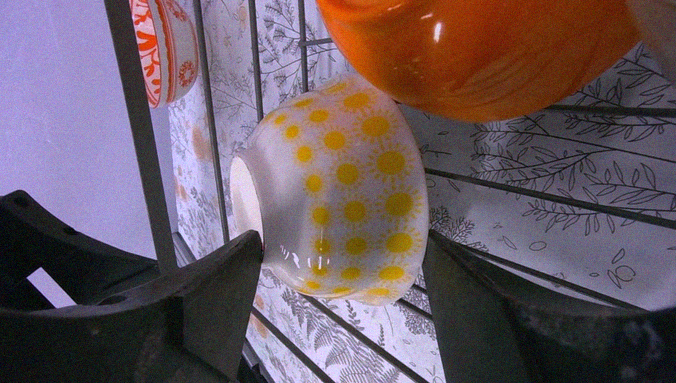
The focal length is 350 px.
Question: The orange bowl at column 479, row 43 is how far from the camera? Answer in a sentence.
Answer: The orange bowl at column 479, row 43 is at a depth of 8.1 centimetres.

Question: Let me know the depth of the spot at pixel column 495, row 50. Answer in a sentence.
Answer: From the viewpoint of this photo, the spot at pixel column 495, row 50 is 8.1 centimetres away.

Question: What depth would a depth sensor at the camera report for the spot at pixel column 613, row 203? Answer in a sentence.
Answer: From where the picture was taken, the spot at pixel column 613, row 203 is about 12.4 centimetres away.

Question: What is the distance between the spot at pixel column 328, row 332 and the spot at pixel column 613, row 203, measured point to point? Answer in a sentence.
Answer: Measured in 3D, the distance from the spot at pixel column 328, row 332 to the spot at pixel column 613, row 203 is 23.8 centimetres.

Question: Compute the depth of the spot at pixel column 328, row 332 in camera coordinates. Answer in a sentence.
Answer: The distance from the camera to the spot at pixel column 328, row 332 is 29.9 centimetres.

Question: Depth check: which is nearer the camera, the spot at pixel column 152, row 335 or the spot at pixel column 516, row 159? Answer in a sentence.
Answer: Weighing the spot at pixel column 152, row 335 against the spot at pixel column 516, row 159 for camera distance, the nearer is the spot at pixel column 152, row 335.

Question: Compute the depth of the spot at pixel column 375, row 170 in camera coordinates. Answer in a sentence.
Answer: The depth at the spot at pixel column 375, row 170 is 12.1 centimetres.

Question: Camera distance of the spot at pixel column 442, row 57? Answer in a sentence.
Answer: In this image, the depth of the spot at pixel column 442, row 57 is roughly 8.6 centimetres.

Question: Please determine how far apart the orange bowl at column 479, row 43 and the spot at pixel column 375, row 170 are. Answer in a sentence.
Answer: The segment joining the orange bowl at column 479, row 43 and the spot at pixel column 375, row 170 has a length of 5.3 centimetres.

